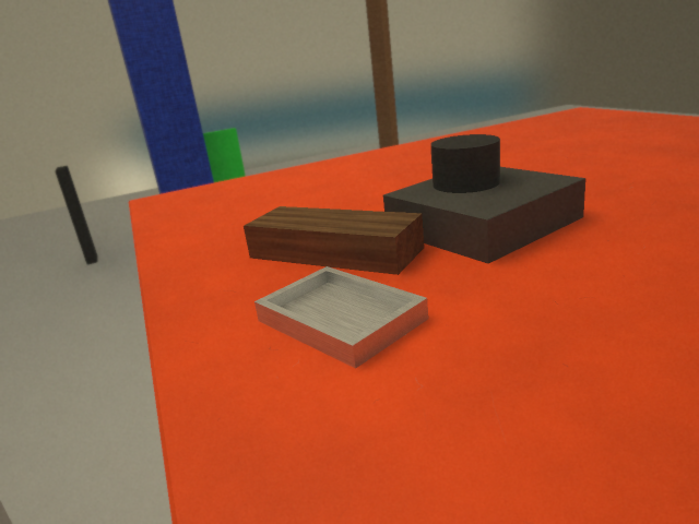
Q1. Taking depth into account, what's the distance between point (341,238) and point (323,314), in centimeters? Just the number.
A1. 7.5

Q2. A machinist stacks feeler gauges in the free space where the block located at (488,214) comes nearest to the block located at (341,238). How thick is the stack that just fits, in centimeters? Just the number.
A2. 0.6

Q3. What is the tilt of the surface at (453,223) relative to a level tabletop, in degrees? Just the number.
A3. 90

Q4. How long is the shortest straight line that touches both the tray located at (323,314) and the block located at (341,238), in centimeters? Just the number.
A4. 2.5

